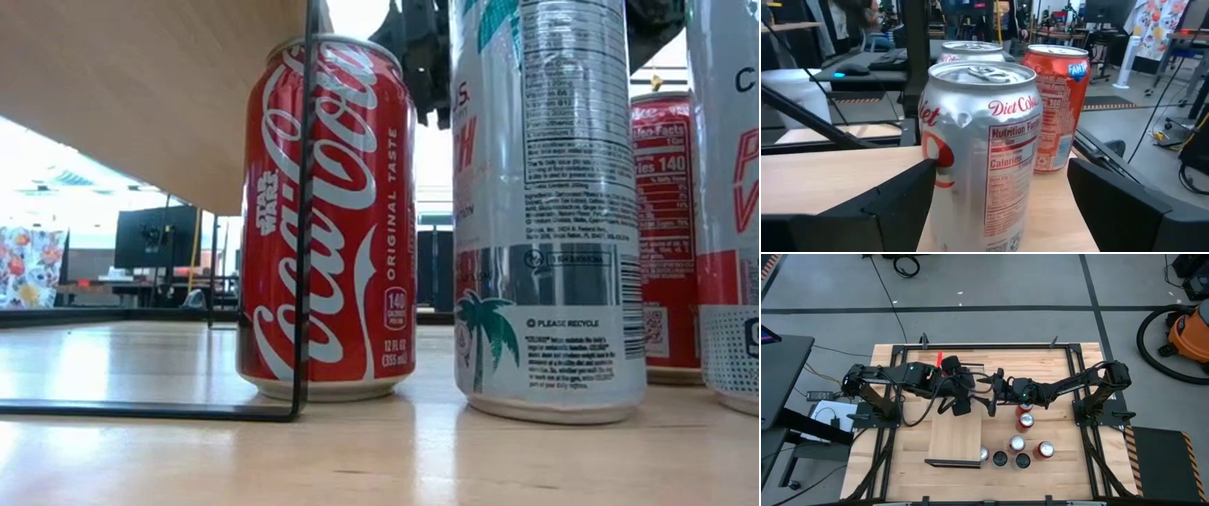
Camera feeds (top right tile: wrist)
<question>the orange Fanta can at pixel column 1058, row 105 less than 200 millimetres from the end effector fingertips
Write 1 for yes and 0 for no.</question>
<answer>1</answer>
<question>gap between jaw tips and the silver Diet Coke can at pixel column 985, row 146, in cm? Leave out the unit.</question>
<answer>1.4</answer>
